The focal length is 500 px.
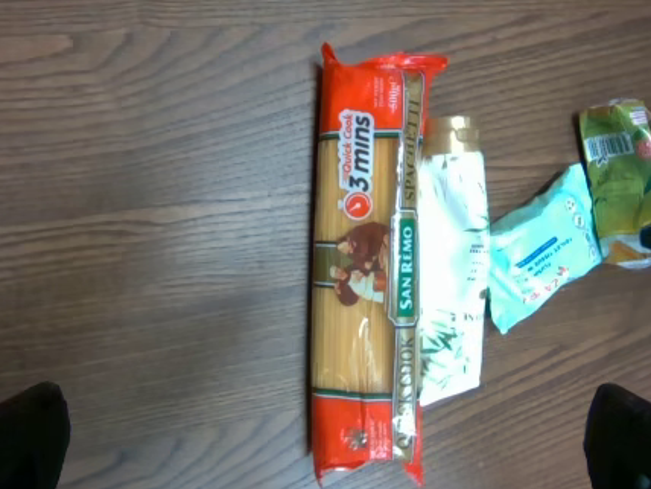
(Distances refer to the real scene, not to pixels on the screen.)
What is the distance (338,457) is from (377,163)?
0.668ft

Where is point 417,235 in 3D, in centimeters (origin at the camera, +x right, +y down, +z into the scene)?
(6.4, -0.6, 34.4)

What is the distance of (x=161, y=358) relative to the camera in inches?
13.58

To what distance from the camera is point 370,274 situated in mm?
338

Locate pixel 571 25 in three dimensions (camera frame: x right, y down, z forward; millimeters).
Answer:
(214, -191, 426)

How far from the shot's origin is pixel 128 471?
34.0 centimetres

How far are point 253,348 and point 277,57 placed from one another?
8.43 inches

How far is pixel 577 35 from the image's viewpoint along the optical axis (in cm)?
42.8

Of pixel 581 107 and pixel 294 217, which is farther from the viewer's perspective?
pixel 581 107

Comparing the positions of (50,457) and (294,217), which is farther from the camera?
(294,217)

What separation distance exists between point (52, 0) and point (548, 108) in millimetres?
389

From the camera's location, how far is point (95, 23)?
329 mm

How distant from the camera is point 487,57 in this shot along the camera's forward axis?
40.6 cm

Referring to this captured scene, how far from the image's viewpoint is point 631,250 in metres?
0.394

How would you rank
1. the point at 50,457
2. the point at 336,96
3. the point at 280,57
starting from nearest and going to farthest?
the point at 50,457 → the point at 336,96 → the point at 280,57

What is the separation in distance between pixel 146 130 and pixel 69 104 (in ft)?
0.171

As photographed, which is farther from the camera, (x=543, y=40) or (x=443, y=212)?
(x=543, y=40)

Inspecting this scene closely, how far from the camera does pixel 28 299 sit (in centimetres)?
32.2

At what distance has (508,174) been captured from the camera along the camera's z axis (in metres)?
0.412

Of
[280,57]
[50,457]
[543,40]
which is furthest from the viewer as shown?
[543,40]

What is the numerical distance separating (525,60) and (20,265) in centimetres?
41.8

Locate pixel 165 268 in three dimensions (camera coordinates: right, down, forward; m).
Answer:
(-0.112, 0.017, 0.344)

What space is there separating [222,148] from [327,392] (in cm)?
18.7
